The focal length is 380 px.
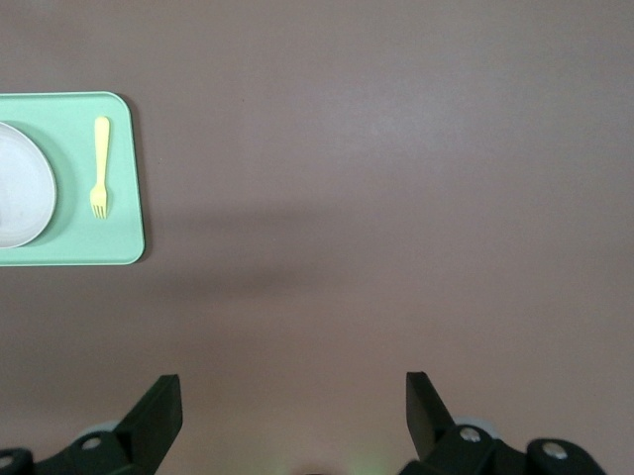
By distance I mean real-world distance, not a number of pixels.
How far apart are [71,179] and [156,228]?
14.9cm

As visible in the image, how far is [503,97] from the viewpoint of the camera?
55.6 centimetres

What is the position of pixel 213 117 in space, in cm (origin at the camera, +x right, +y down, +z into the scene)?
(-16.0, -18.4, 57.5)

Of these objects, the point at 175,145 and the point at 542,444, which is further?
the point at 175,145

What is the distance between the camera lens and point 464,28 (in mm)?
539

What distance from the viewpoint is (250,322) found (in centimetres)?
64.1

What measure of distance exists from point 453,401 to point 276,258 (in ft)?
1.286

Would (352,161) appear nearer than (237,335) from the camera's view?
Yes

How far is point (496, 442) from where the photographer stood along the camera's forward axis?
0.101m

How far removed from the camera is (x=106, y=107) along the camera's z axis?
0.574 metres

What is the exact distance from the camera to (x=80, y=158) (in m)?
0.591

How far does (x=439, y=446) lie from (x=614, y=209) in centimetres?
64.8

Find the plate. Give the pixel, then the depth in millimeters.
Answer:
(19,189), 603 millimeters

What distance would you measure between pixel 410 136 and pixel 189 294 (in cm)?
43.4

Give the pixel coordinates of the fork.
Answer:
(101, 166)

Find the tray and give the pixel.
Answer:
(124, 179)

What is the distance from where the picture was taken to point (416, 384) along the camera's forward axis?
0.135 meters

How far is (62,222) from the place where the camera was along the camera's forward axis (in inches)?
24.14

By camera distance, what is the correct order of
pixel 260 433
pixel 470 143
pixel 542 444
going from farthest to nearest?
pixel 260 433 > pixel 470 143 > pixel 542 444

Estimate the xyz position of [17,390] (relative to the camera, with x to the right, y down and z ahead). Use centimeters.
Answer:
(-54.3, 27.2, 68.3)
